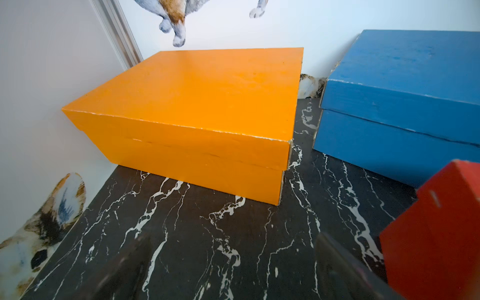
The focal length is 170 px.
Robot, is the orange box near (192, 119) under 0.3m from your finger tips? Return a boolean.

True

How far to the side of the end effector does the blue shoebox lie, in meters? Leave out the unit. Positive means right.

0.181

How far in the gripper's pointing direction does the blue shoebox lie beyond the fingertips, in meters? Leave out the unit.

0.120

In the gripper's own coordinates, how far up or down is the blue shoebox from its approach axis, in meters? Leave out the unit. Count down as positive.

-0.046

